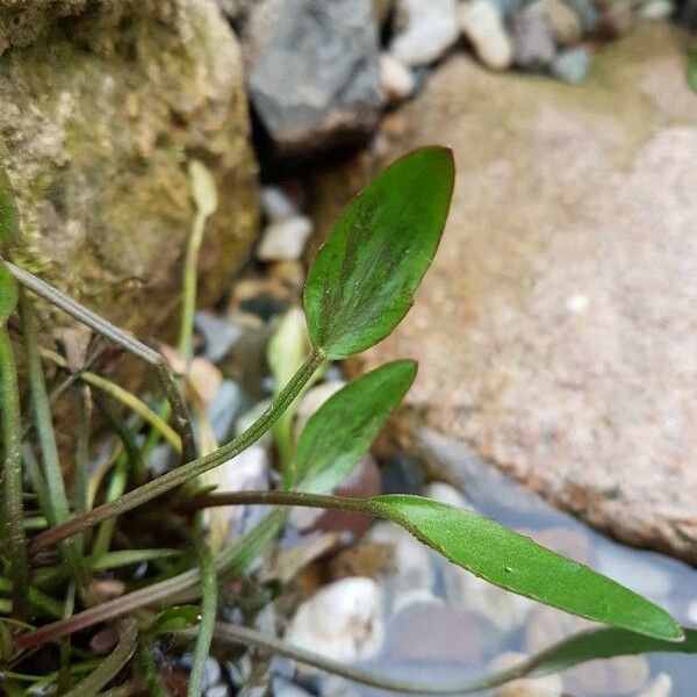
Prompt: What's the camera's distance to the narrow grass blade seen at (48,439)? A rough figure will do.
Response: 22 centimetres

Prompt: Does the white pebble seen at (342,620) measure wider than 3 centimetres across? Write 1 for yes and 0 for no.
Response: 0

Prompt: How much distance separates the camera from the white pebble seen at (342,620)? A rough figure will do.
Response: 25 centimetres

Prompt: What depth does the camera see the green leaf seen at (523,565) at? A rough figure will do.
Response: 18 centimetres

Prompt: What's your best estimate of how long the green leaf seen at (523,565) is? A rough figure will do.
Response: 5 centimetres

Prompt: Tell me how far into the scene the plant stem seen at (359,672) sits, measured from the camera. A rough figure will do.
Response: 23 centimetres

